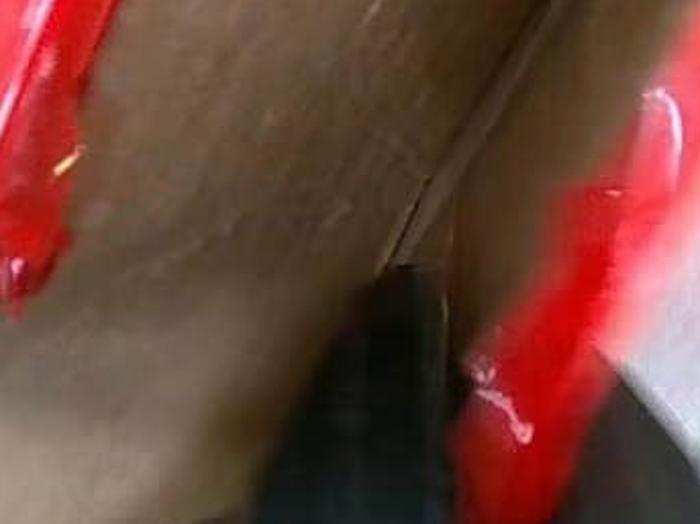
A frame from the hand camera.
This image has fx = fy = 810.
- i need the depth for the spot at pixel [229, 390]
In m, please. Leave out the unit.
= 0.090
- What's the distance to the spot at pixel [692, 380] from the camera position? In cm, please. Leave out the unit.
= 9.9
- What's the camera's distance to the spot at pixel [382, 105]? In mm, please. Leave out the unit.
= 83
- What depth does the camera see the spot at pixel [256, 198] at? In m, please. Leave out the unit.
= 0.078
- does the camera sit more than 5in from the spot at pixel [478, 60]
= No.
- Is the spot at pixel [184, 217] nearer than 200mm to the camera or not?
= Yes.
